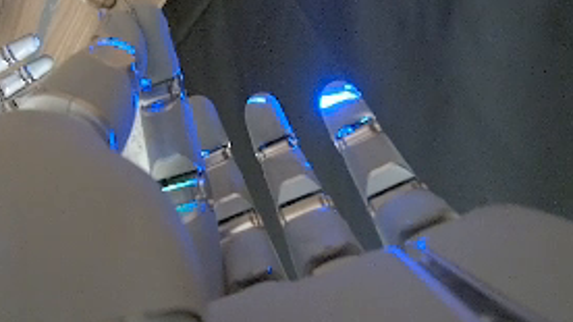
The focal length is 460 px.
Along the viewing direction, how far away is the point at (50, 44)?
about 55.5 centimeters
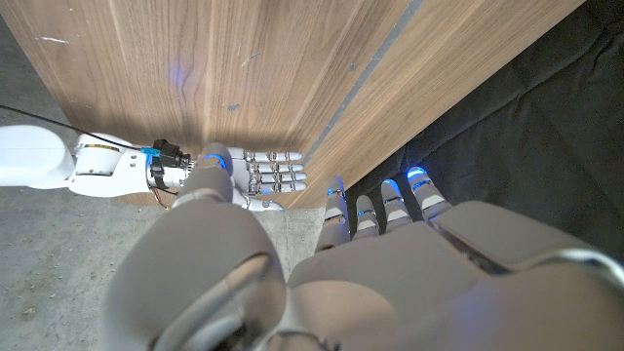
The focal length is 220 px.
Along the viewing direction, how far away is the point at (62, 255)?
about 56.9 centimeters
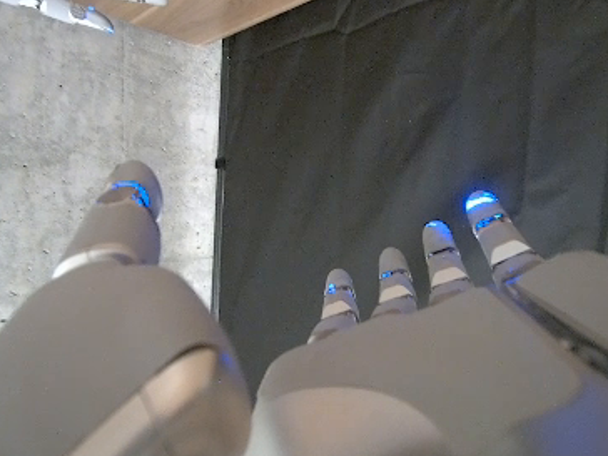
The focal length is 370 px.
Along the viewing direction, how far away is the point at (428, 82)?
about 54.3 centimeters
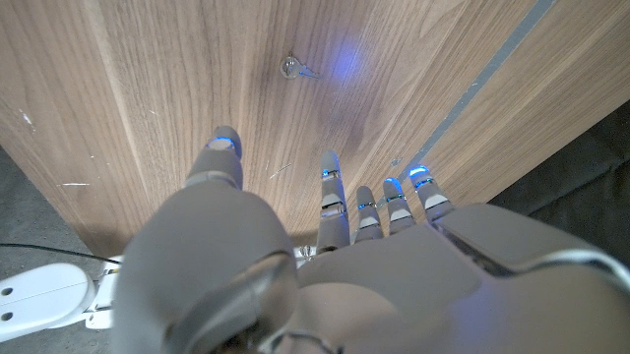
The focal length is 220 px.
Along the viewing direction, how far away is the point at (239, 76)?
about 20.1 centimeters
